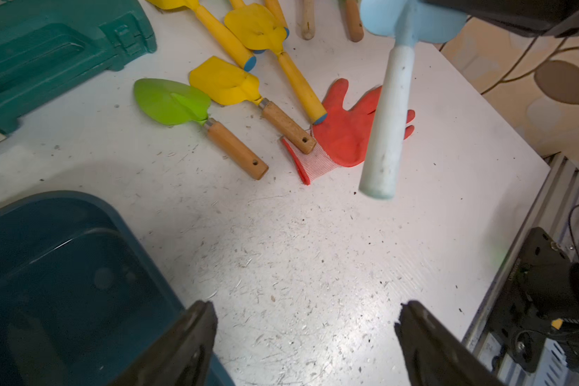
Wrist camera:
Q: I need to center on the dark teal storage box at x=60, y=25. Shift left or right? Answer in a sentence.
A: To center on the dark teal storage box at x=60, y=25, the arm must translate left.
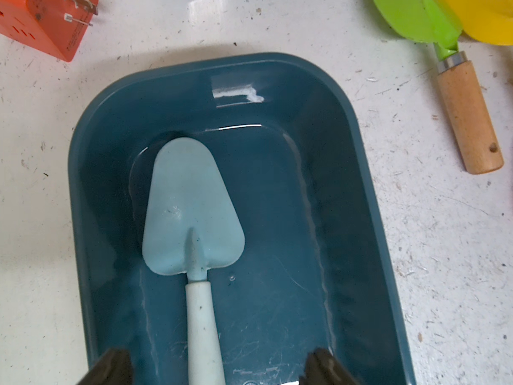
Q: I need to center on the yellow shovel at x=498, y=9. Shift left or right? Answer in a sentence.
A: To center on the yellow shovel at x=498, y=9, the arm must translate right.
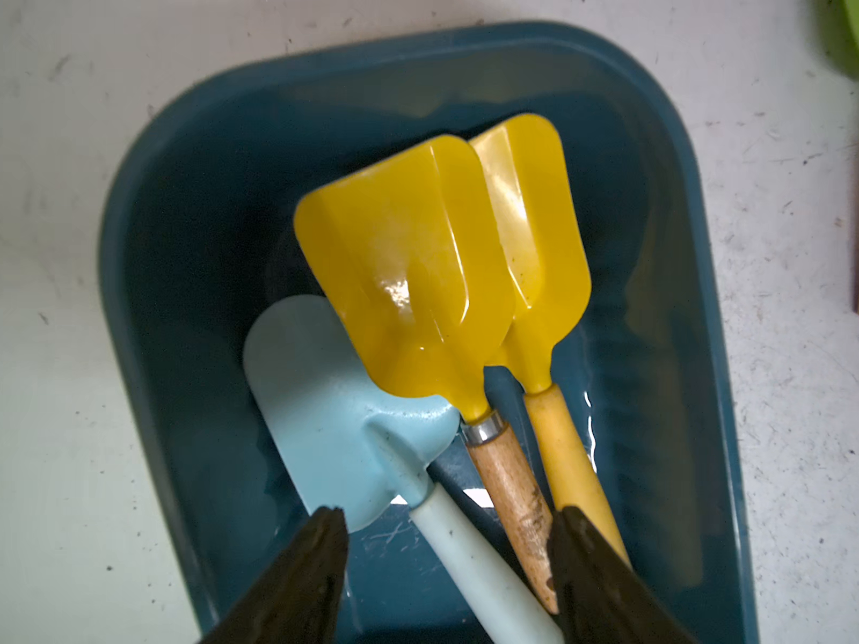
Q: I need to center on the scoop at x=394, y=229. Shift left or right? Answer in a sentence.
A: To center on the scoop at x=394, y=229, the arm must translate left.
